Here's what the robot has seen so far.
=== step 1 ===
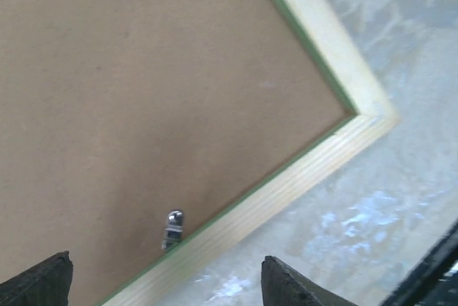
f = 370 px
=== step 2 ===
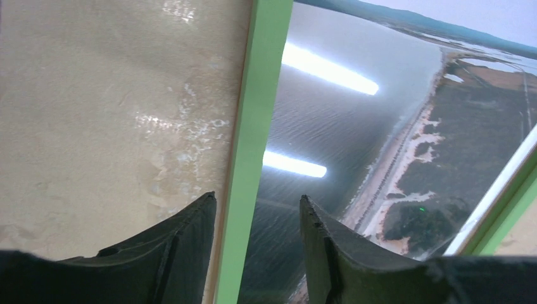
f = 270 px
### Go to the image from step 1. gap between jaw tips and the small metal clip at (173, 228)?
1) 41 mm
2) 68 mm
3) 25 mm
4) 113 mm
1)

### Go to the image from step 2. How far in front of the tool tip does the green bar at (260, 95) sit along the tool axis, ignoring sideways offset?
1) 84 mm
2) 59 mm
1)

